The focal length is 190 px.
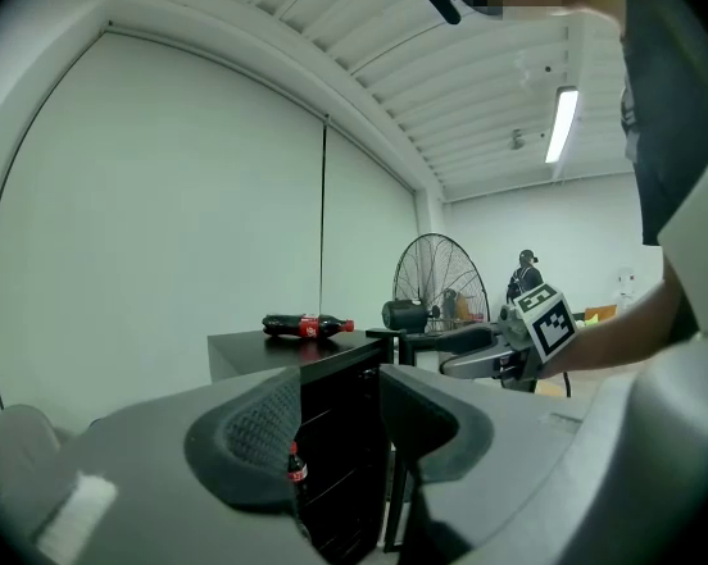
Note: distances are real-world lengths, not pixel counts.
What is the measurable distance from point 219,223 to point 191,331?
49.7 centimetres

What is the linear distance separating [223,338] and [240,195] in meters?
0.740

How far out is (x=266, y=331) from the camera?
46.6 centimetres

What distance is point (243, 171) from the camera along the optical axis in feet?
2.683

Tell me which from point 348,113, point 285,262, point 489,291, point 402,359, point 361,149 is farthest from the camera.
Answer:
point 489,291

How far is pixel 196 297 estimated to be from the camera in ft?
2.229

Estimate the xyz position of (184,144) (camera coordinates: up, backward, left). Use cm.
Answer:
(63.1, -57.4, 77.3)

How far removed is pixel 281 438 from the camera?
0.297 ft

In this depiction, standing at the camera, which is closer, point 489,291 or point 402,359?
point 402,359

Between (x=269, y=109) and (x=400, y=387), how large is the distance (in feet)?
4.953

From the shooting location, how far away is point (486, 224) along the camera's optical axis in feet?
9.202

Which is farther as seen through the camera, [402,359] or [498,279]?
[498,279]

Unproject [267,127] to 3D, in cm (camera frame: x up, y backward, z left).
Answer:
(93.8, -90.1, 51.4)

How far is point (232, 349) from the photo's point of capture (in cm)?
34.7

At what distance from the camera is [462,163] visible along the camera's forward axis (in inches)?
89.96

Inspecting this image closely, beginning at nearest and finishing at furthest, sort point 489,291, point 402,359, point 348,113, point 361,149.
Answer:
point 402,359 → point 348,113 → point 361,149 → point 489,291

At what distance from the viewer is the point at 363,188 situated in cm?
162.8

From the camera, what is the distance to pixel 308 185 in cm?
115.3

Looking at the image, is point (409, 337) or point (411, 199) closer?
point (409, 337)

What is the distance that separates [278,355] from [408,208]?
2487 mm

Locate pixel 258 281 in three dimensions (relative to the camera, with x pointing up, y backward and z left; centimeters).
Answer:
(0.3, -90.5, 47.8)

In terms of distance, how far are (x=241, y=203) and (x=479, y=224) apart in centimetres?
340.0

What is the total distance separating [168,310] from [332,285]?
0.943 m
